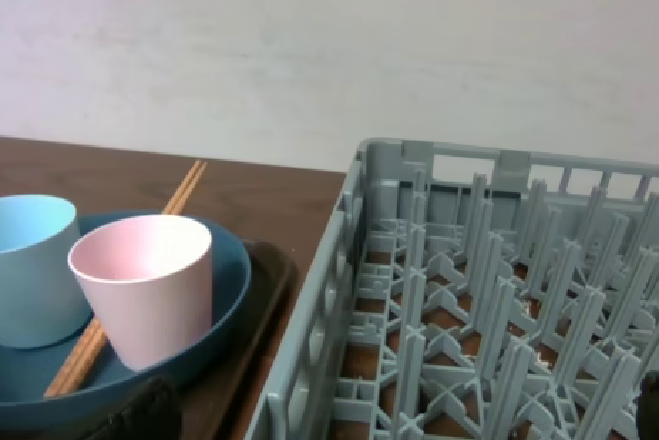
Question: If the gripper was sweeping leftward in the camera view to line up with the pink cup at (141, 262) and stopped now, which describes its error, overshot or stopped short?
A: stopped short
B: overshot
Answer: A: stopped short

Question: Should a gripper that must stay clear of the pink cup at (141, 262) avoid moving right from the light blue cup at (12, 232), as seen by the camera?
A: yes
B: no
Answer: A: yes

